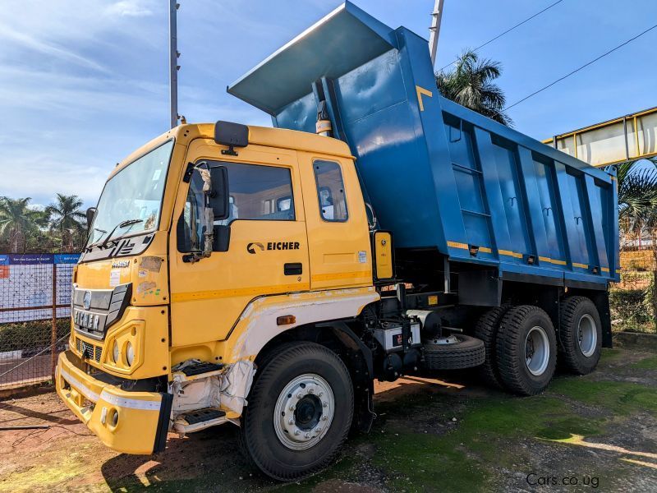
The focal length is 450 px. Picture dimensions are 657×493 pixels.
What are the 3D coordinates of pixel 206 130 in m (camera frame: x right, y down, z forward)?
(-0.96, -0.91, 3.49)

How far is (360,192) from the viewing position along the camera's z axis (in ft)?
14.4

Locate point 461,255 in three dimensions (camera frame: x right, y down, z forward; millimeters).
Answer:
(1514, 98, 5051)

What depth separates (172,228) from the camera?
3.23 m

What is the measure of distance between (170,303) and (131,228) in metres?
0.83

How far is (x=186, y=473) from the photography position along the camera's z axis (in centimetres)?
381

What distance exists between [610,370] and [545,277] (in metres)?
2.37

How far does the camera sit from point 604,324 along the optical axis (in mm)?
7699

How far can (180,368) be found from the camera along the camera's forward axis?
321 cm

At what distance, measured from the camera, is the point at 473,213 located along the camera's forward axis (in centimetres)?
534

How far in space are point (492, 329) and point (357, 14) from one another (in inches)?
162

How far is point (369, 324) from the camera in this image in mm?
4516

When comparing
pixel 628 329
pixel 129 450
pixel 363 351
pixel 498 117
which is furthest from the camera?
pixel 498 117

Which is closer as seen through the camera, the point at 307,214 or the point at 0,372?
the point at 307,214

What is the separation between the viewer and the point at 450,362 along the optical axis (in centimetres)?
489

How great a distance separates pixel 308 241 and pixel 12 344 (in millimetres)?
5484

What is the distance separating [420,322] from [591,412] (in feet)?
7.57

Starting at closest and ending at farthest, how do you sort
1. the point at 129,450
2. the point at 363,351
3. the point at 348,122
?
the point at 129,450 → the point at 363,351 → the point at 348,122

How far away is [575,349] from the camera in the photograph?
22.2ft

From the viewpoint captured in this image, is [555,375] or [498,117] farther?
[498,117]

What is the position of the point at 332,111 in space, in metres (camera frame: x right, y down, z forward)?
(0.04, -1.61, 5.31)

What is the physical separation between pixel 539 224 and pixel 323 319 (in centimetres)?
404

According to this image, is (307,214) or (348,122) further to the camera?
(348,122)
